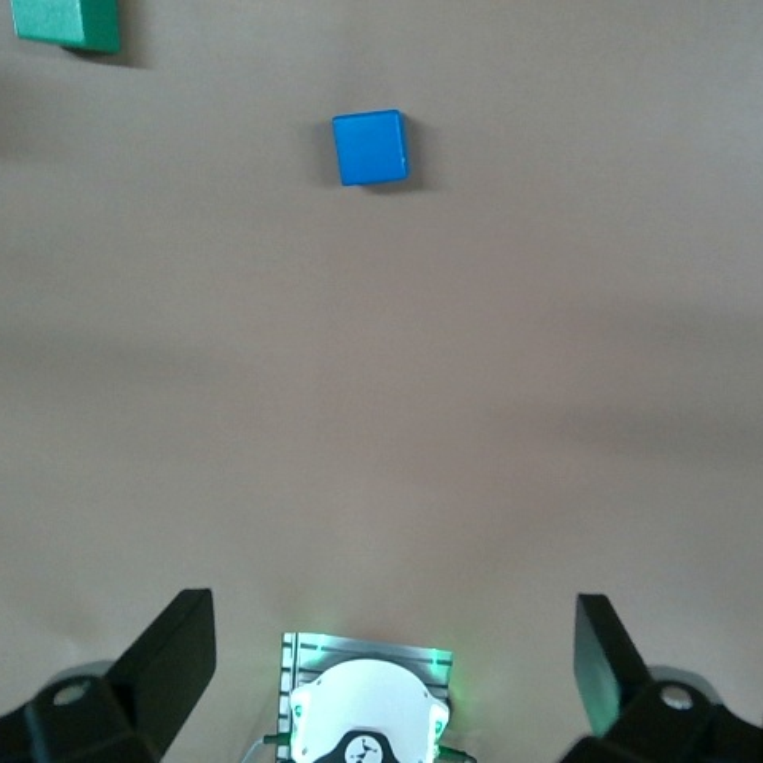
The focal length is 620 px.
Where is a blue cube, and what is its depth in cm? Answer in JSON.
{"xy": [369, 139], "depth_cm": 45.3}
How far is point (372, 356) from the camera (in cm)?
57.1
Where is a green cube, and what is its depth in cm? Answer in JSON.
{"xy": [83, 24], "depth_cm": 42.7}
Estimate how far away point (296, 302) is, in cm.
55.3
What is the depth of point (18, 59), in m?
0.480
